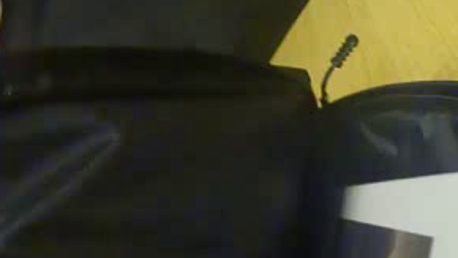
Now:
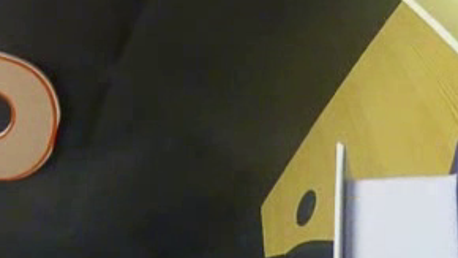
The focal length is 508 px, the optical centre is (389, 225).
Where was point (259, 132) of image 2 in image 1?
[235, 26]
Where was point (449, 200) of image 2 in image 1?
moved
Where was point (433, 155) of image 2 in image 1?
[452, 14]
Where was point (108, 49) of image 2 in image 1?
out of view
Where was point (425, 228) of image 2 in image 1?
moved
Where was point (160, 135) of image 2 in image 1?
[116, 32]
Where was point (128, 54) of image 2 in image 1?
out of view
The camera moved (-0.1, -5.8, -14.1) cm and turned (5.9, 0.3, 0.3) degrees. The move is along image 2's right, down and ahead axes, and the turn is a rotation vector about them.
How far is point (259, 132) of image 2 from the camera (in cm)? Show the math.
Match in image 1: (235, 26)
Lens distortion: too large to triangulate
Estimated depth ≈ 71.6 cm
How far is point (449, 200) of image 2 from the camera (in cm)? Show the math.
Match in image 1: it moved, so can't triangulate
Estimated depth ≈ 11.6 cm
